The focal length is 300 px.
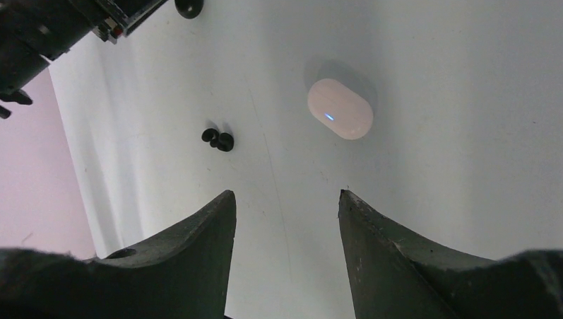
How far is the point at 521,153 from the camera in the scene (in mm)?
210

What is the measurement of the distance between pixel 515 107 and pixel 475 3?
0.078m

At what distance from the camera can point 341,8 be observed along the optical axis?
0.270 meters

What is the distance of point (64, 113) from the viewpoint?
0.749 m

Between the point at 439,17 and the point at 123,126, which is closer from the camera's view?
the point at 439,17

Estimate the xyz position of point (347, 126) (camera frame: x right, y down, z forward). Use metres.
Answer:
(0.058, -0.028, 0.265)

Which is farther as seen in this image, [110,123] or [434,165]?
[110,123]

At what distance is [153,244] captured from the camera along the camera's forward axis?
81mm

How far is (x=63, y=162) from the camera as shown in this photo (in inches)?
32.04

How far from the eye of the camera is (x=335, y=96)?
267 millimetres

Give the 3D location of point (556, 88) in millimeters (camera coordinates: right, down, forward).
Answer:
(180, -46, 192)

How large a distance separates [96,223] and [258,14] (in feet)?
2.293

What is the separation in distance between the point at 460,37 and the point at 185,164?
0.390 metres

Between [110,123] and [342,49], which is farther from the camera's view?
[110,123]

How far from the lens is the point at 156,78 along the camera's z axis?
473mm

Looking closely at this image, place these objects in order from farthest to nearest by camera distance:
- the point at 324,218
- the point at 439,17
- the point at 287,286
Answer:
1. the point at 287,286
2. the point at 324,218
3. the point at 439,17

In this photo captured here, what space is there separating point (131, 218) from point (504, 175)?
0.642 m

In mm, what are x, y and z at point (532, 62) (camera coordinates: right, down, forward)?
(168, -64, 196)

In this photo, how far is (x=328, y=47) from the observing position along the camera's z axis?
0.285 m

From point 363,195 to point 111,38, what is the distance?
31.2 cm

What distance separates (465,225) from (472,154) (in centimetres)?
5.9

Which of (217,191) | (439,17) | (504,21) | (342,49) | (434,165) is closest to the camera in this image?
(504,21)

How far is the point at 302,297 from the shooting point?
0.375m
